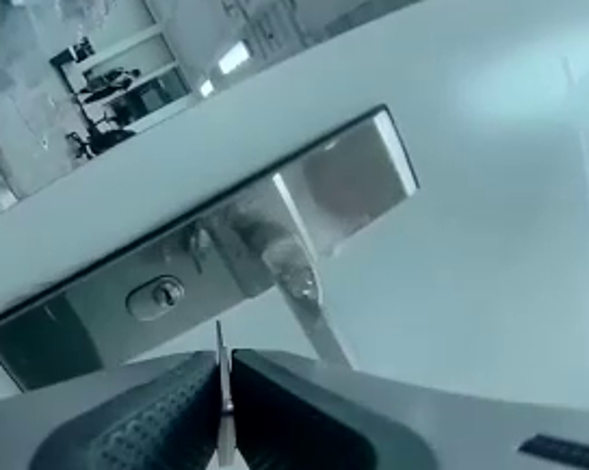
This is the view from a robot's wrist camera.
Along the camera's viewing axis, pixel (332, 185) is 23.0 centimeters out.
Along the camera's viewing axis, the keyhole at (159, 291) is 20.1 centimeters out.
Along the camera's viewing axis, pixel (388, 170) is 24.8 centimeters out.
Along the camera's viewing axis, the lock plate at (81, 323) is 18.5 centimeters out.
